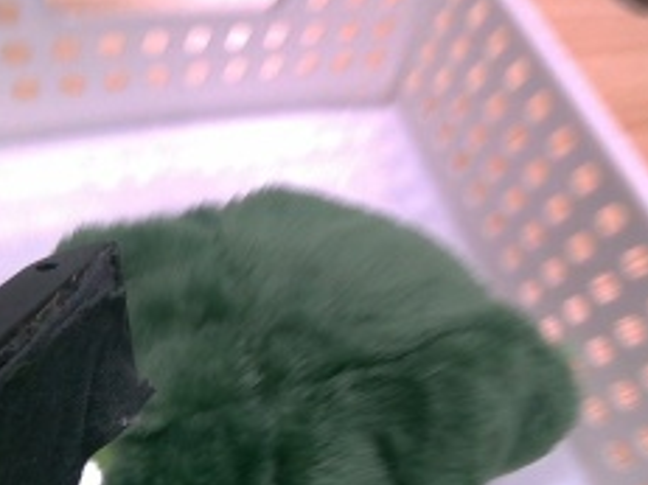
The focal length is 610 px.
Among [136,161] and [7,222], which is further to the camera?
[136,161]

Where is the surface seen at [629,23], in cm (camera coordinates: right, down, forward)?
(19.4, -13.9, 37.5)

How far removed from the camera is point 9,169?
0.741 feet

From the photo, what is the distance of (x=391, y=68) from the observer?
0.260 metres

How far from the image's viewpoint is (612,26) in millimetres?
369

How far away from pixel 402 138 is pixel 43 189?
0.480 feet

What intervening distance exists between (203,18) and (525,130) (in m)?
0.118

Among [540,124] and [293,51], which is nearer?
[540,124]

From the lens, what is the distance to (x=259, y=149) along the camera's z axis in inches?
10.01

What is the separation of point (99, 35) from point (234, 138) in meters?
0.066

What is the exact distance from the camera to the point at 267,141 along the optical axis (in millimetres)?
258

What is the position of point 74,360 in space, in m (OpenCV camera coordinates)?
(-0.031, 0.015, 0.076)

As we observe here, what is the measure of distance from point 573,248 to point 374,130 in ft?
0.377

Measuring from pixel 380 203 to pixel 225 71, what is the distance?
0.080 m

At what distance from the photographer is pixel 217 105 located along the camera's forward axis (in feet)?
0.808

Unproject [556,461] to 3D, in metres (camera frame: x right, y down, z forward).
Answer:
(0.081, 0.076, 0.205)

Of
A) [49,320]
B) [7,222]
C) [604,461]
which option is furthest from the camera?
[7,222]

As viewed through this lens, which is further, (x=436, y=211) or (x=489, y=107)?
(x=436, y=211)

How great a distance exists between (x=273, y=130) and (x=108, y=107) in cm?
6.6

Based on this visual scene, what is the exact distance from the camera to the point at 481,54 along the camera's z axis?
21.5 cm

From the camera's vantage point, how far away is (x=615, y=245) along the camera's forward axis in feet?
0.569

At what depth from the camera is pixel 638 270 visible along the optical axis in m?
0.168

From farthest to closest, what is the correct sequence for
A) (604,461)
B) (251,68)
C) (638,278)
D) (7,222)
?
(251,68), (7,222), (604,461), (638,278)
